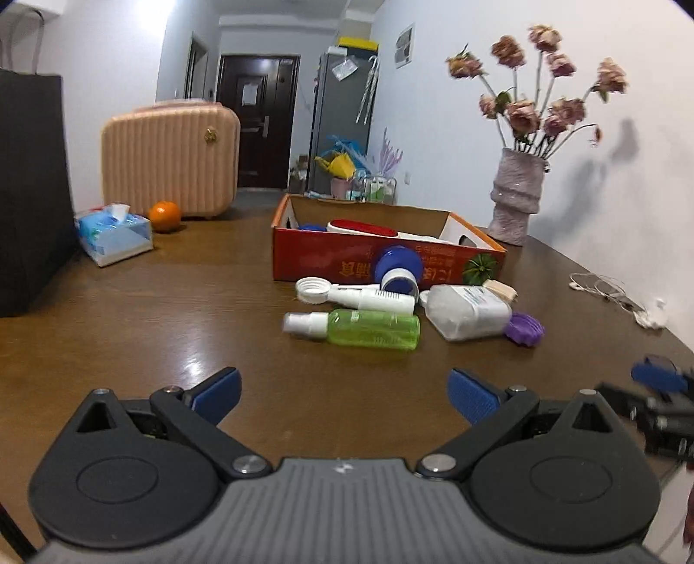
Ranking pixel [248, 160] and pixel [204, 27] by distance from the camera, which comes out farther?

pixel [248, 160]

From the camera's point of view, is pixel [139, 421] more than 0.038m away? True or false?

True.

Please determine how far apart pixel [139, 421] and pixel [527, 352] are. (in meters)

0.37

